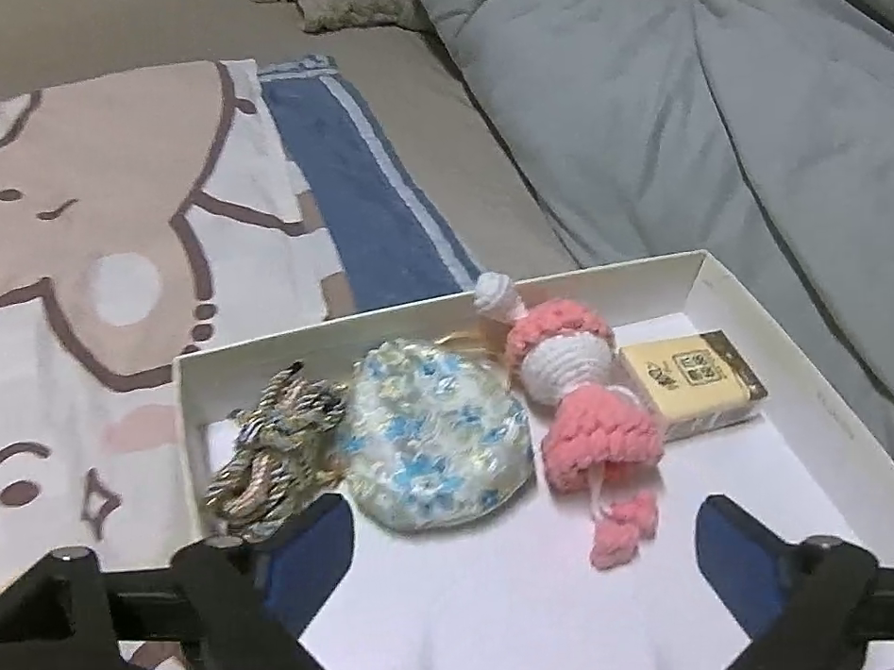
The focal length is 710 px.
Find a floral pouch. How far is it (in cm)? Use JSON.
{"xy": [438, 448], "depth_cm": 31.6}
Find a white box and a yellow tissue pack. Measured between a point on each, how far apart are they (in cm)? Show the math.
White box: at (793, 361), depth ~ 38.1 cm
Yellow tissue pack: at (693, 387), depth ~ 37.4 cm
Gap across the image ~ 6.3 cm
Depth gap = 38.1 - 37.4 = 0.7 cm
Straight-line distance = sqrt(gap across the image**2 + depth gap**2) = sqrt(6.3**2 + 0.7**2) = 6.3 cm
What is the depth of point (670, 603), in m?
0.311
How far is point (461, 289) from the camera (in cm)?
44.1
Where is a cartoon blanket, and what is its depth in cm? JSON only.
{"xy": [8, 259], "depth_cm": 36.6}
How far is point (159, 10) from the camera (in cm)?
65.1
